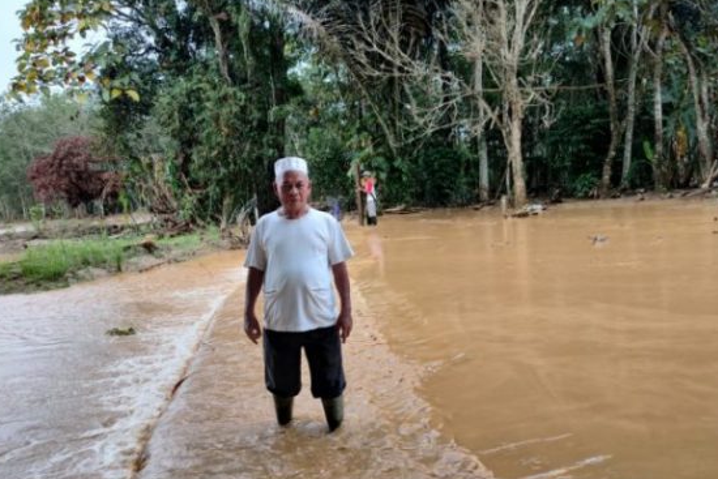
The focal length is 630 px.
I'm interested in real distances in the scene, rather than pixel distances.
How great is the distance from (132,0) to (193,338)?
60.5 ft

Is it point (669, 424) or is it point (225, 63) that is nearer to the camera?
point (669, 424)

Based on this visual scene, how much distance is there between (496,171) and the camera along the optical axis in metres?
22.2

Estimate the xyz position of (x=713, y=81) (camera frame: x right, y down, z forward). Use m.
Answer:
(10.27, -4.57, 18.16)

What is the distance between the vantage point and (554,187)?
21161mm

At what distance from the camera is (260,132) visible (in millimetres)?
21540

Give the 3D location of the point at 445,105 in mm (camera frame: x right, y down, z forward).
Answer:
(2506, -3872, 18260)

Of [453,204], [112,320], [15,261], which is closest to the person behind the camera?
[112,320]

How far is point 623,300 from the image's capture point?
18.3 feet

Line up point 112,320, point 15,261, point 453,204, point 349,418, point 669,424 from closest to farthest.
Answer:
point 669,424
point 349,418
point 112,320
point 15,261
point 453,204

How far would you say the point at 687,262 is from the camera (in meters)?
7.17

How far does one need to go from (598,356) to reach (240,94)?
17719mm

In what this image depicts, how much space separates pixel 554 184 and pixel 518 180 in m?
4.48

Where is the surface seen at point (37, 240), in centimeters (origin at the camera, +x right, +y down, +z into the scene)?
(-1108, 5, 2214)

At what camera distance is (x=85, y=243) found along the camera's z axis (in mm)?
14272

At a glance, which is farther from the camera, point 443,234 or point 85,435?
point 443,234

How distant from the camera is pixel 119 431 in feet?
12.6

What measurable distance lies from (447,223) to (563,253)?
24.1 ft

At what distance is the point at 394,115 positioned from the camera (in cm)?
2036

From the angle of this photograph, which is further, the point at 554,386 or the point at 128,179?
the point at 128,179

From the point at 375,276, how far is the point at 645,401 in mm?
5516

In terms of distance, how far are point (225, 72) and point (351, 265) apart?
42.5ft

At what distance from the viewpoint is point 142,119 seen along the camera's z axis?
2349cm
